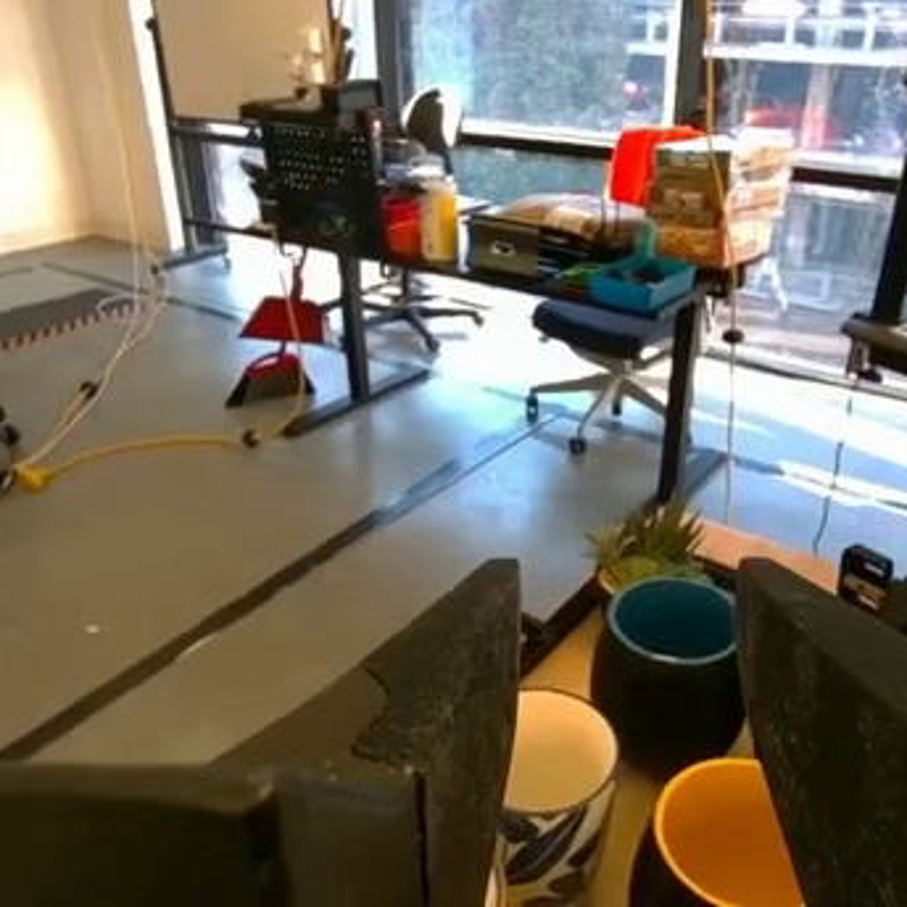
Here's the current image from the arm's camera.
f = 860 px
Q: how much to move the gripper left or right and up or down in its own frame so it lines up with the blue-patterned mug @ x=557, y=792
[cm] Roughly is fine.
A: left 1, then down 25
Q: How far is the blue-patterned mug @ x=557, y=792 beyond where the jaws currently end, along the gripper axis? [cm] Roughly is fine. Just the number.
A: 24
